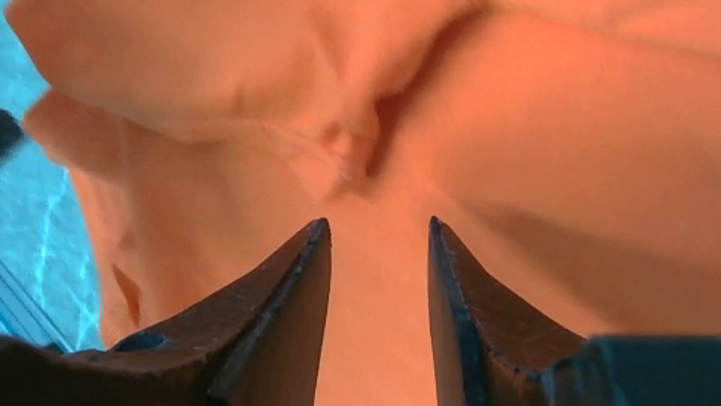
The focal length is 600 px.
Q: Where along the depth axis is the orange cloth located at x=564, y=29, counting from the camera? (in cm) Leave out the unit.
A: 13.6
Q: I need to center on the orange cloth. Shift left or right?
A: right
